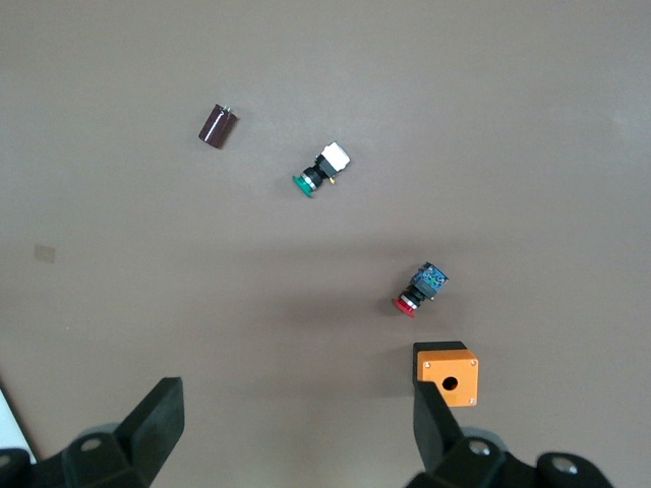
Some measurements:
Range to the orange box @ (447,370)? Use a full sentence.
Answer:
The depth at the orange box @ (447,370) is 54 centimeters.
Estimate the real-world distance between the orange box @ (447,370) and the spot at pixel (619,209). Use a full sentence.
Answer:
The Euclidean distance from the orange box @ (447,370) to the spot at pixel (619,209) measures 35 centimeters.
I need to know: is the spot at pixel (41,279) over 100 centimeters from the camera? (yes/no)
Answer:
no
Pick the nearer of the spot at pixel (547,447) and the spot at pixel (389,110). Use a full sentence.
Answer:
Comparing the spot at pixel (547,447) and the spot at pixel (389,110), the smaller distance from the camera belongs to the spot at pixel (389,110).
Compared with the spot at pixel (322,412), is the spot at pixel (489,19) closer to the camera? (yes/no)
Answer:
yes
Q: distance between the spot at pixel (347,409) and the spot at pixel (389,110)? Use a full sentence.
Answer:
Between the spot at pixel (347,409) and the spot at pixel (389,110), the distance is 45 centimeters.
